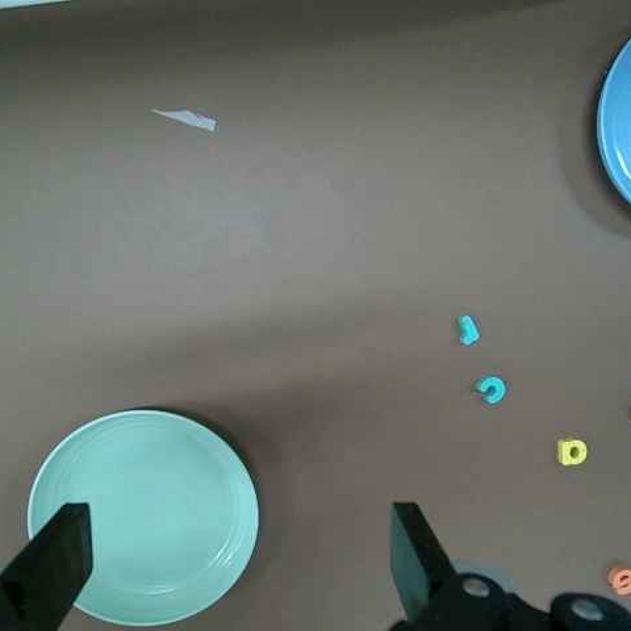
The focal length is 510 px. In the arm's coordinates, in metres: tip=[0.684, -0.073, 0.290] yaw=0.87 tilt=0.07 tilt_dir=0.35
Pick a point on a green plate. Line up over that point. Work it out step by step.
Green plate: pixel (167, 489)
Spot straight below the gripper: (242, 349)
Gap right in the picture ≈ -0.073 m
Gap up in the picture ≈ -0.126 m
Picture right, in the arm's axes = (cos(yaw), sin(yaw)) = (cos(0.87), sin(0.87)) = (0.645, 0.764)
Picture up, in the arm's axes = (-sin(yaw), cos(yaw)) = (-0.764, 0.645)
Move = gap right * picture right + gap up * picture up = -0.073 * (0.645, 0.764) + (-0.126) * (-0.764, 0.645) = (0.049, -0.137) m
New position = tip + move = (0.684, -0.073) + (0.049, -0.137) = (0.733, -0.210) m
Length of the move = sqrt(0.049^2 + (-0.137)^2) = 0.145 m
Lined up before the move (within 0.02 m)? 0.145 >= 0.02, so no
